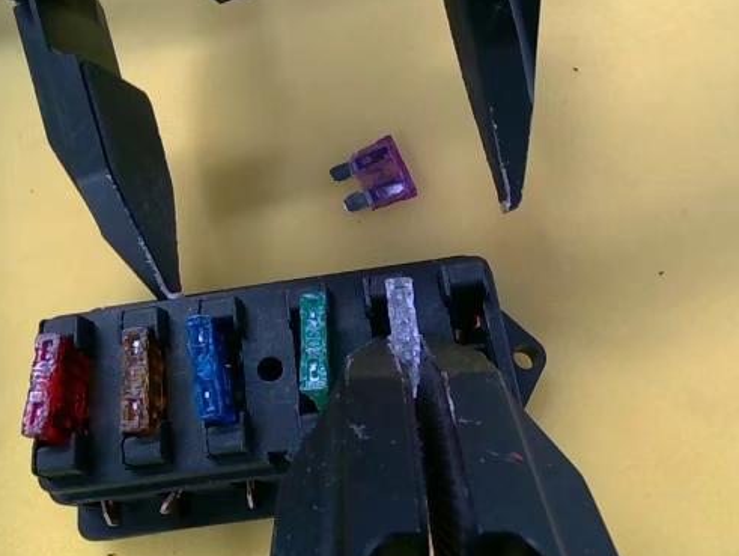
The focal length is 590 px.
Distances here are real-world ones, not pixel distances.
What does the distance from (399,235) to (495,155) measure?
0.120 feet

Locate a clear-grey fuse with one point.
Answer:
[402, 323]

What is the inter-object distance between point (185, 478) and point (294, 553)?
0.188 ft

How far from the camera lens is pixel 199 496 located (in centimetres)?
11.9

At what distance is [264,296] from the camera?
0.12 metres

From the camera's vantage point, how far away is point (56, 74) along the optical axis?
0.12m

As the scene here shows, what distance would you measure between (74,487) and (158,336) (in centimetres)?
3.1

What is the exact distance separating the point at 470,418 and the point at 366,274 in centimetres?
5.6

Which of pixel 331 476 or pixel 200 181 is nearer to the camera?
pixel 331 476

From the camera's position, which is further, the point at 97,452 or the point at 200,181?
the point at 200,181

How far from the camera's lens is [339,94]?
0.17 meters

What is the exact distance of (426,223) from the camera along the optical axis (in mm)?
150

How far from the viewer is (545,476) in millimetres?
64

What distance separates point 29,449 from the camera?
0.13 meters

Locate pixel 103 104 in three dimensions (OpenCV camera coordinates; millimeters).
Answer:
(-54, -35, 120)

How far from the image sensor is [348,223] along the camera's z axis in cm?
15.2

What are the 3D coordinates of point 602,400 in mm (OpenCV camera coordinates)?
(51, 27, 130)
